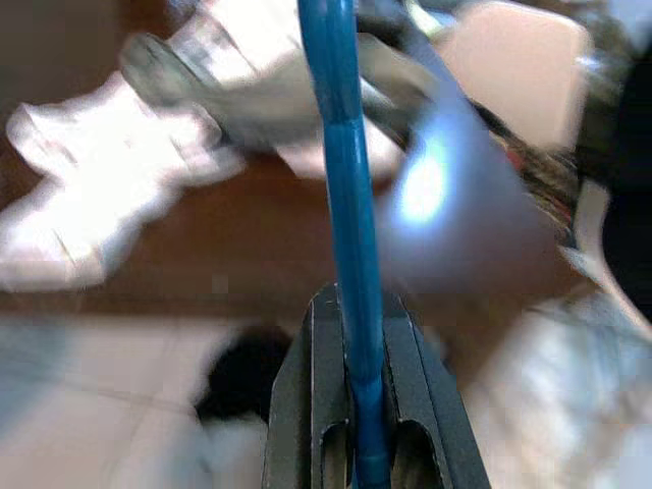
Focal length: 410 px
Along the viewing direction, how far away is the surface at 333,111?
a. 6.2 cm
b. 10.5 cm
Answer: a.
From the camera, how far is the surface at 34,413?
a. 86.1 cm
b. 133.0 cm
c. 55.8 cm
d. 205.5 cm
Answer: a.
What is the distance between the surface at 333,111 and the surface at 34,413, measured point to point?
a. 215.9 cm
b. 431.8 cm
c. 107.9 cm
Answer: c.
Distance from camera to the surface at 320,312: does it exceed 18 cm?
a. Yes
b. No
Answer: b.
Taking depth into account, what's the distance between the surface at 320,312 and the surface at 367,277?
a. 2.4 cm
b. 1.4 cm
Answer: a.
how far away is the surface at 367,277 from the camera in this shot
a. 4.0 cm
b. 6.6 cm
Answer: b.
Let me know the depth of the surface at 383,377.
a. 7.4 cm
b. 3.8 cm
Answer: a.
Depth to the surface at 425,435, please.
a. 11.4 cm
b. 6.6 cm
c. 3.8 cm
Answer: b.
